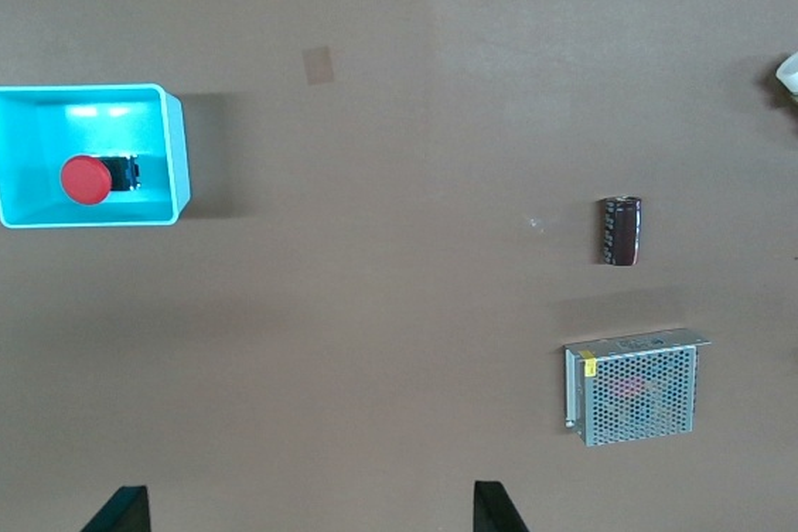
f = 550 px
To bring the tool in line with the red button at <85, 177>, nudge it left.
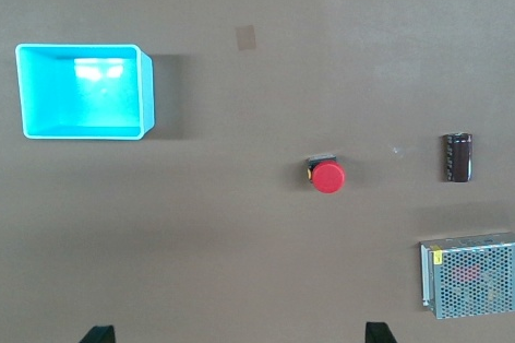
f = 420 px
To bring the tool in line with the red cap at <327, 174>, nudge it right.
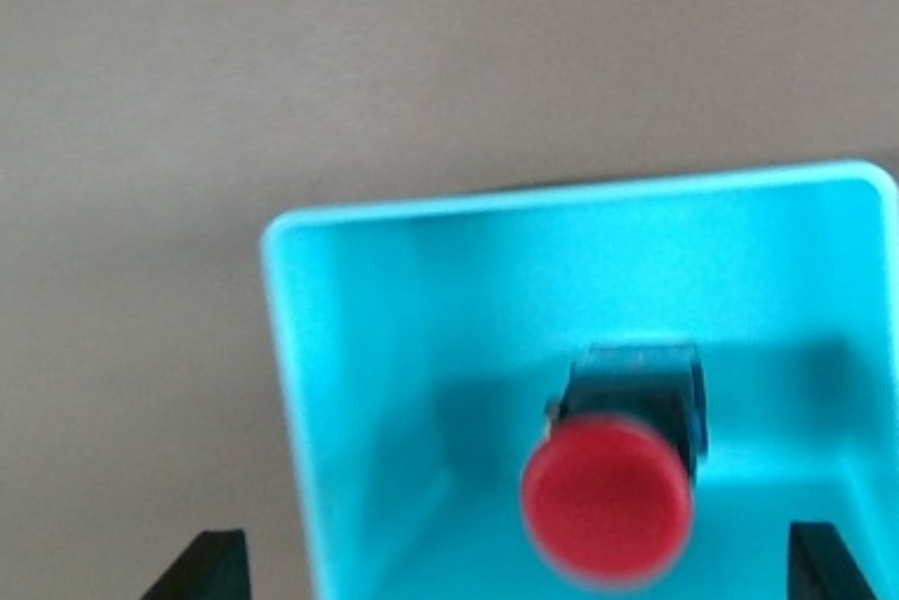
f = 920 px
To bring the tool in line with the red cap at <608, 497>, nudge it right.
